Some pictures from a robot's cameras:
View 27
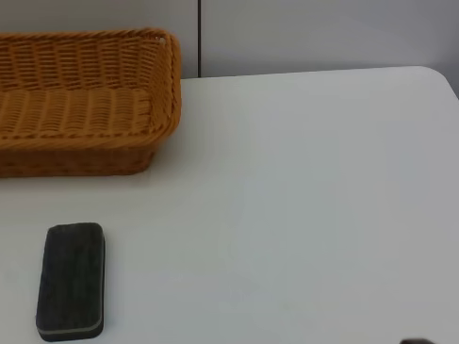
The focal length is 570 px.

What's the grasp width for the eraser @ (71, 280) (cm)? roughly 5.0 cm
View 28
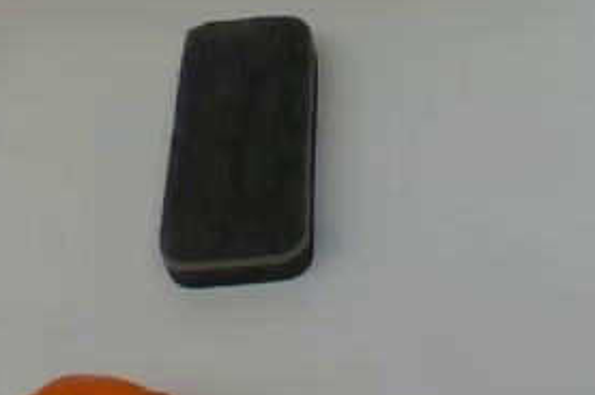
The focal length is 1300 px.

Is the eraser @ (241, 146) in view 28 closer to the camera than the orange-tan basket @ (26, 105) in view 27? yes
